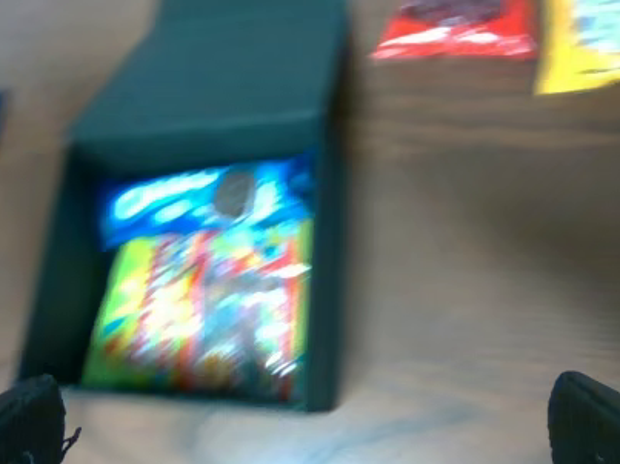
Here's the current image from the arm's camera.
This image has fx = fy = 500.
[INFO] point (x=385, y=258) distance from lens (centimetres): 36.0
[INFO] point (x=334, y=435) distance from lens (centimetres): 33.1
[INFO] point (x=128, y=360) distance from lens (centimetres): 36.7
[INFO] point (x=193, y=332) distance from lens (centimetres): 35.6
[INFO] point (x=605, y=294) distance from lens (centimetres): 31.7
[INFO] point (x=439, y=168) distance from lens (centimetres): 37.1
